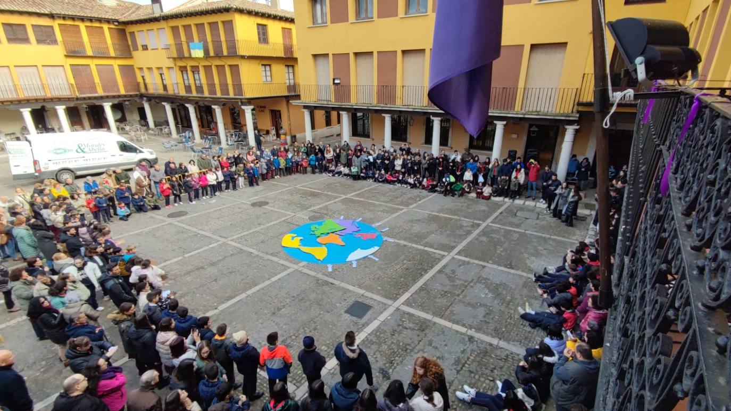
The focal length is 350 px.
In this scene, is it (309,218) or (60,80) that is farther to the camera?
(60,80)

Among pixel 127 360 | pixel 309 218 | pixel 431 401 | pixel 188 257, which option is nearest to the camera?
pixel 431 401

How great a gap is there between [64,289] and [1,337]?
2295mm

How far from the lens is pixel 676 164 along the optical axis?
3102 millimetres

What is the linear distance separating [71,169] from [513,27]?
2402 cm

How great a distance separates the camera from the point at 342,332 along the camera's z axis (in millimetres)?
7605

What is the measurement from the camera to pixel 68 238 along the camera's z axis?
939 cm

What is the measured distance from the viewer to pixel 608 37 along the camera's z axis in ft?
46.1

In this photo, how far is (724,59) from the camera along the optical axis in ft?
20.8

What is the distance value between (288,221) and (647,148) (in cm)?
1118

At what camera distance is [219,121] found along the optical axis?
94.5 ft

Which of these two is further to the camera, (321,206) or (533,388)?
(321,206)

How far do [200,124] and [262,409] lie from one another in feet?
120

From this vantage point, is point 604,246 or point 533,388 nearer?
point 604,246

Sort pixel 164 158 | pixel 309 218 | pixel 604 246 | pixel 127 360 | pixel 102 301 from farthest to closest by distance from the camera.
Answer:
pixel 164 158, pixel 309 218, pixel 102 301, pixel 127 360, pixel 604 246

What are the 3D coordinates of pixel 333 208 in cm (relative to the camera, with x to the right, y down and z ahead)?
(-138, 15, 1498)

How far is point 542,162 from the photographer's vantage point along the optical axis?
1864 centimetres

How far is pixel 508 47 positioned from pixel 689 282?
17365 millimetres

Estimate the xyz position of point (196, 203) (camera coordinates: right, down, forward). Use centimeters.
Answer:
(-777, -9, 1608)

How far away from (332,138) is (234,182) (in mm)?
17280

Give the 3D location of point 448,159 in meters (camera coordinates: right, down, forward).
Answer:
(4.12, -2.25, 17.30)

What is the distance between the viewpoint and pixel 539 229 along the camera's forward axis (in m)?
12.6

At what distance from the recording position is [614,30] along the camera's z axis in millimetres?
3166
